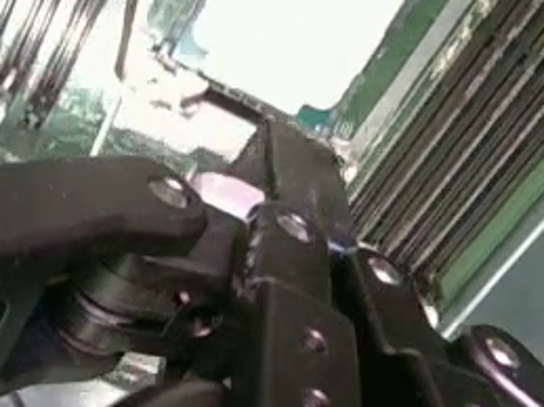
Find the distance between point 225,296 and point 465,7.
[A] 7.8 centimeters
[B] 13.9 centimeters
Answer:
[B] 13.9 centimeters
the depth at point 139,17?
[A] 12.1 centimeters
[B] 21.7 centimeters
Answer:
[B] 21.7 centimeters
Estimate, in the real 3D scene, the distance from point 139,17 to point 309,334.
[A] 7.1 centimeters
[B] 14.4 centimeters
[C] 10.1 centimeters
Answer:
[B] 14.4 centimeters
How far is point 225,296 from me, looking through this camera?
[A] 10.9 centimeters
[B] 16.7 centimeters
[C] 7.1 centimeters
[D] 25.6 centimeters
Answer:
[A] 10.9 centimeters
which is nearer, point 465,7 or point 461,322
[A] point 465,7
[B] point 461,322
Answer:
[A] point 465,7
